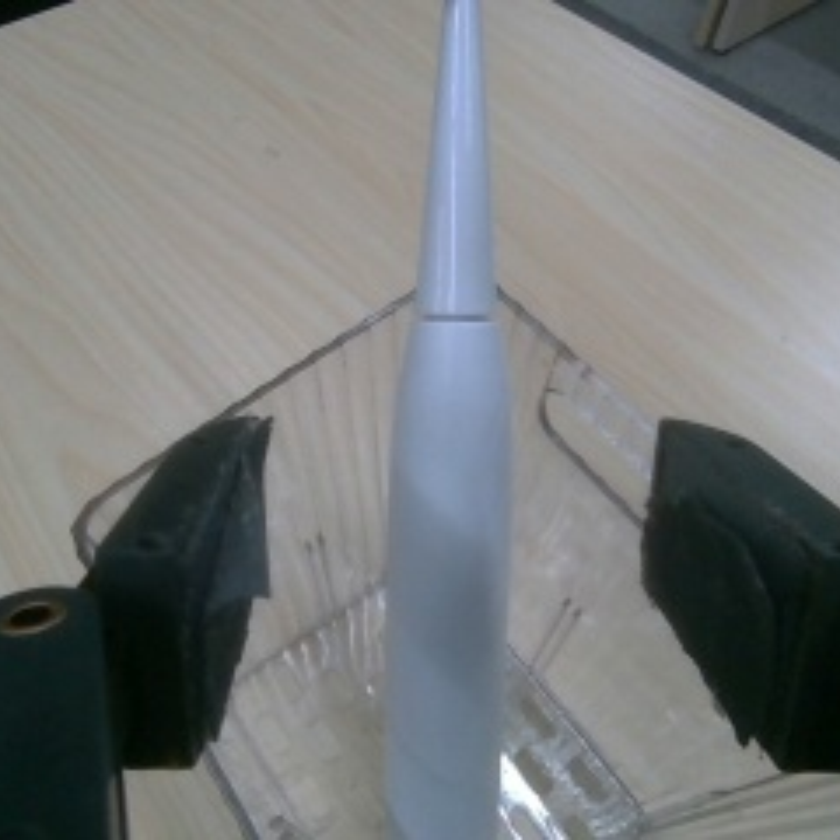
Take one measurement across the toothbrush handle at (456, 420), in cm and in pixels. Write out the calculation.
True size ~ 2.1 cm
Opposite edges: (397, 420), (509, 420)
Size in pixels = 509 - 397 = 112 px
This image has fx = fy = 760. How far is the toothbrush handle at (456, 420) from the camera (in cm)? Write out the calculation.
Depth = focal length * true size / size in pixels = 760 * 2.1 / 112 = 14.2 cm
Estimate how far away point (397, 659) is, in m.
0.144
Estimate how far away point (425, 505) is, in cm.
13.9
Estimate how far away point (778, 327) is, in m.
0.300
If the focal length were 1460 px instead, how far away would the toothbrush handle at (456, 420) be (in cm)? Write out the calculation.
Depth = focal length * true size / size in pixels = 1460 * 2.1 / 112 = 27.4 cm
